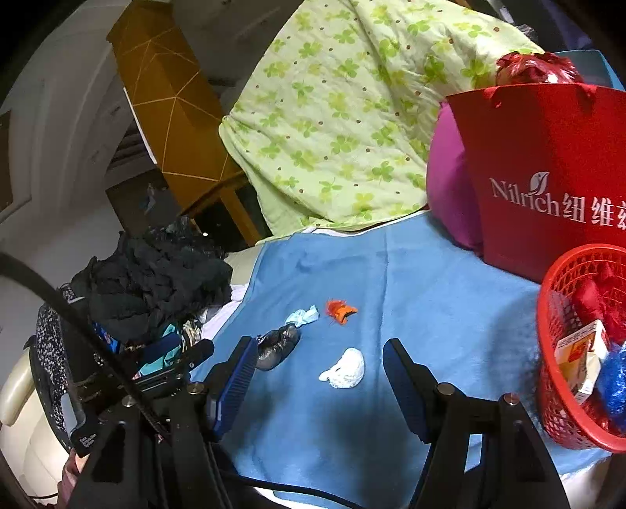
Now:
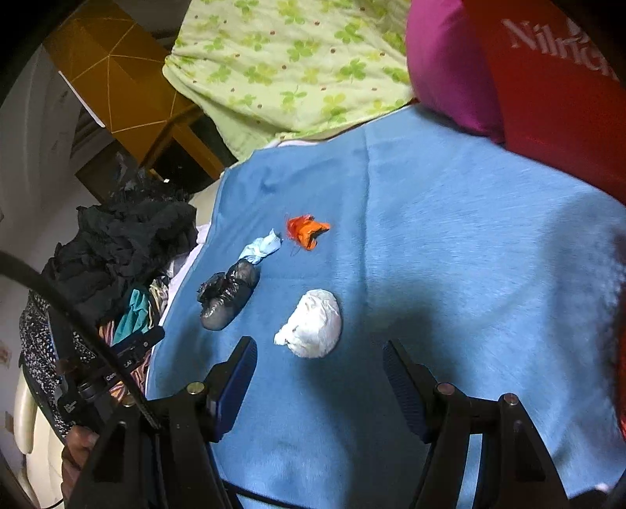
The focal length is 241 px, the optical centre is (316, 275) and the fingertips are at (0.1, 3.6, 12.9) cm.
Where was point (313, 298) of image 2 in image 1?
[351, 352]
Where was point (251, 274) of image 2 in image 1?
[296, 334]
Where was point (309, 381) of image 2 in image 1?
[341, 402]
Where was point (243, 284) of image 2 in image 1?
[290, 341]
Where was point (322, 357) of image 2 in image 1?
[351, 387]
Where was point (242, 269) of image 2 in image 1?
[291, 330]
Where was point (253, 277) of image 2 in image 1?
[297, 336]
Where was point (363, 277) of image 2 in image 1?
[379, 345]
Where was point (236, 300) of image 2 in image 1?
[283, 350]
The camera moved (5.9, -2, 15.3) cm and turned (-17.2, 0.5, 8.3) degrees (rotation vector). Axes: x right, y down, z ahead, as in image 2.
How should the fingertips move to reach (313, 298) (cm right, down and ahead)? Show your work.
In image 1: (351, 352)
Lens distortion: too large to triangulate
Depth ≈ 20.3 cm
Right of the camera = (x - centre x) × depth / focal length = (313 - 316) × 20.3 / 241 = -0.3 cm
Down from the camera = (y - centre y) × depth / focal length = (298 - 275) × 20.3 / 241 = 1.9 cm
From the fingertips = (right, down, depth) - fingertips = (-0.3, 1.9, 20.3) - (0.1, 3.6, 12.9) = (-0.4, -1.7, 7.4) cm
Would closing now pinch that exact spot? no
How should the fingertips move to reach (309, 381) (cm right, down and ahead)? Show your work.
In image 1: (341, 402)
Lens distortion: too large to triangulate
Depth ≈ 20.3 cm
Right of the camera ≈ -0.6 cm
Down from the camera ≈ 9.5 cm
From the fingertips = (right, down, depth) - fingertips = (-0.6, 9.5, 20.3) - (0.1, 3.6, 12.9) = (-0.7, 5.9, 7.4) cm
Would closing now pinch that exact spot? no
